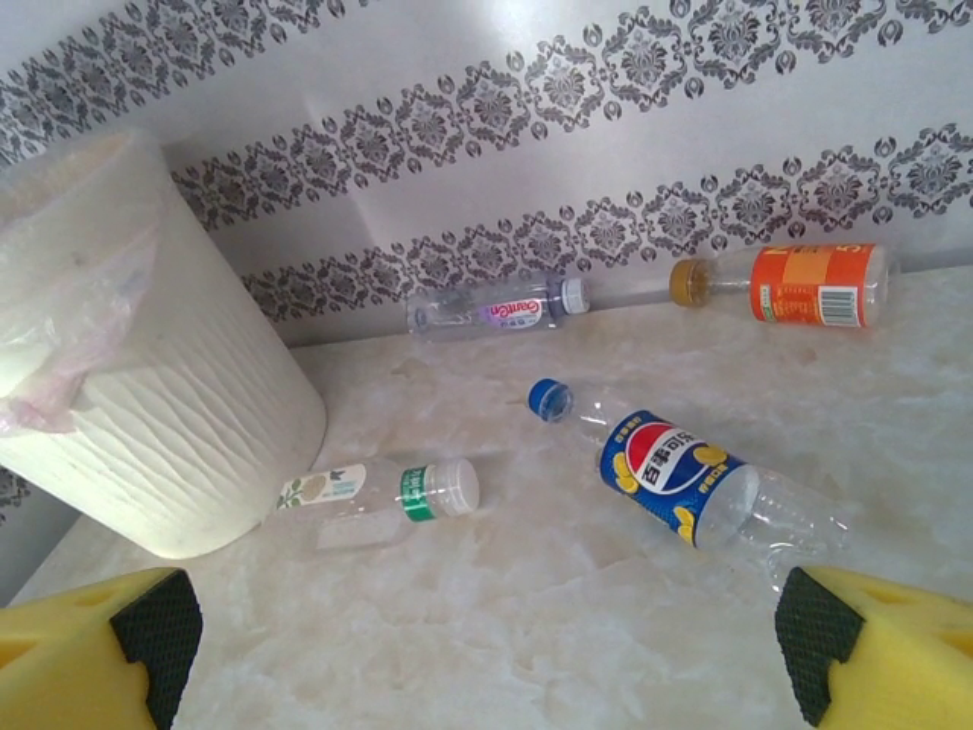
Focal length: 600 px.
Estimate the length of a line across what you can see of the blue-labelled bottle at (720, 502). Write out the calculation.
Real span ≈ 21.8 cm
Edge pixels: (527, 403), (828, 557)
Span in pixels = sqrt((828 - 527)^2 + (557 - 403)^2) = 338 px
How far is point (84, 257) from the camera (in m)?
0.38
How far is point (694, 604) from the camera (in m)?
0.34
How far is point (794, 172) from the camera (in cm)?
44.9
